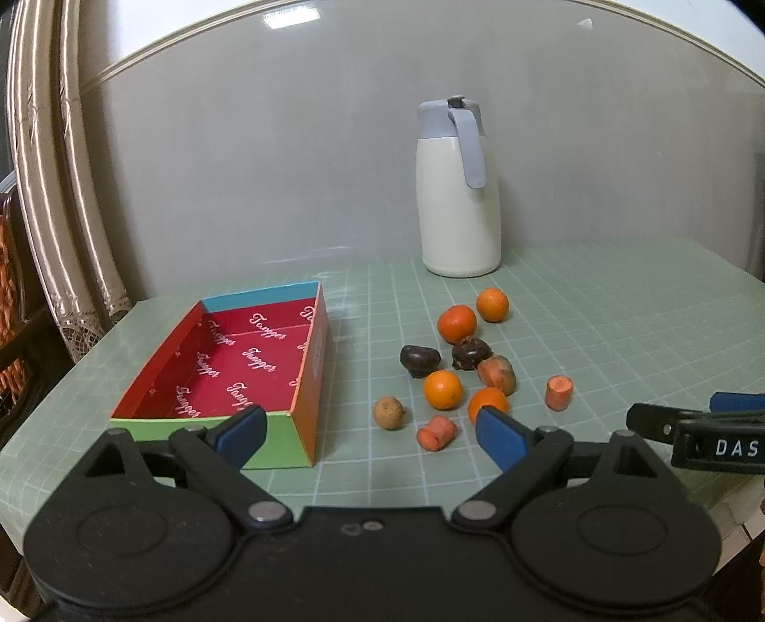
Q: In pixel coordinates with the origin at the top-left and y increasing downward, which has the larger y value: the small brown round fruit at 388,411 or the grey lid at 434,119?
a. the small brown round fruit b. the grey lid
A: a
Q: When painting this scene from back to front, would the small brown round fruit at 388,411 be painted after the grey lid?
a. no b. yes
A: b
